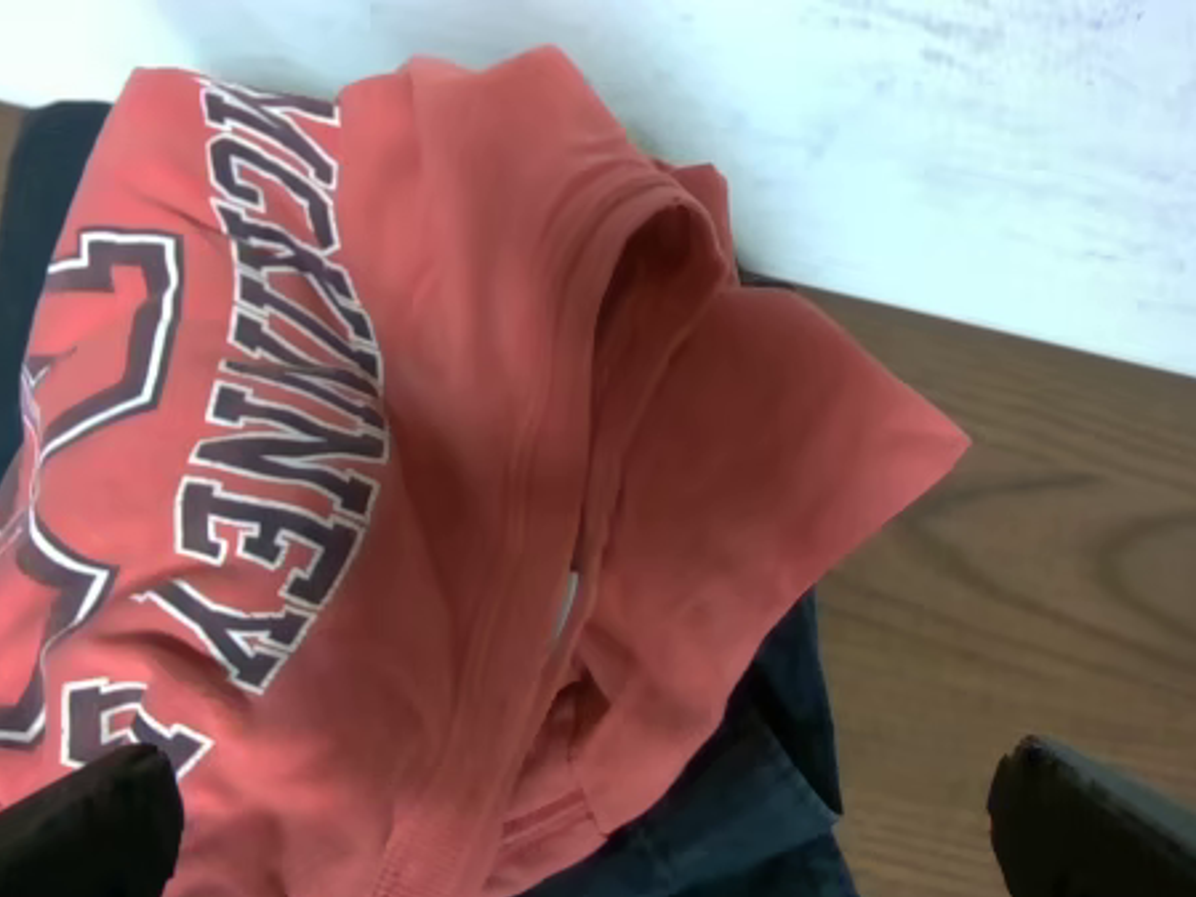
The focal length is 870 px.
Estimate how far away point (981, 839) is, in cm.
32.7
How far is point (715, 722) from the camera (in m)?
0.212
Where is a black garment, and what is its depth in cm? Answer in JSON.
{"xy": [717, 879], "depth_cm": 21.2}
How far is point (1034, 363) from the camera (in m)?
0.410
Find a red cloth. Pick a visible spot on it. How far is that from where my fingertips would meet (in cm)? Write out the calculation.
Where the fingertips would meet: pixel (581, 787), depth ≈ 9.5 cm
Red cloth: pixel (419, 395), depth ≈ 22.7 cm
Ahead = object depth − fingertip depth = 22.7 − 9.5 = 13.2 cm
Right of the fingertips ≈ -4.4 cm
Down from the fingertips ≈ -5.6 cm
Straight-line distance = √(ahead² + right² + down²) = √(13.2² + (-4.4)² + (-5.6)²) = 15.0 cm
